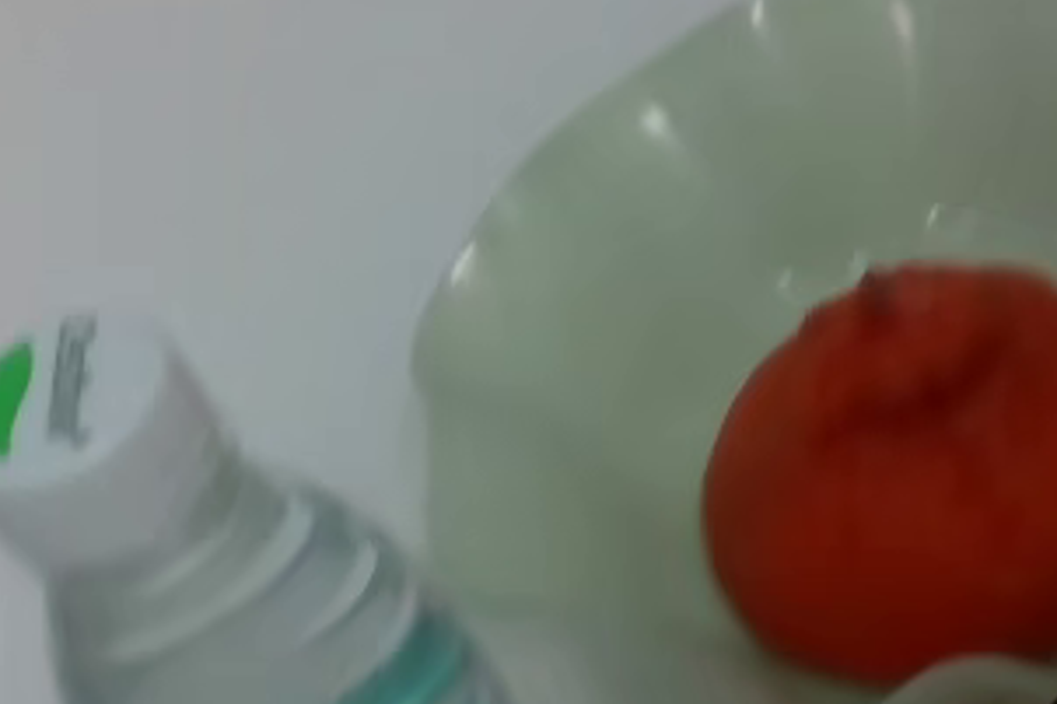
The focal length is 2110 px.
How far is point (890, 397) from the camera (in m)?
0.389
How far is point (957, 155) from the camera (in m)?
0.485
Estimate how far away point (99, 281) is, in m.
0.588
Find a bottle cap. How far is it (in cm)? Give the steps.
Pixel: (85, 446)
Opposite edges: (14, 343), (152, 541)
Apparent size = sqrt((152 - 14)^2 + (541 - 343)^2) = 241 px
Actual size: about 3.2 cm
Distance = focal length * actual size / apparent size = 2110 * 3.2 / 241 = 28.0 cm
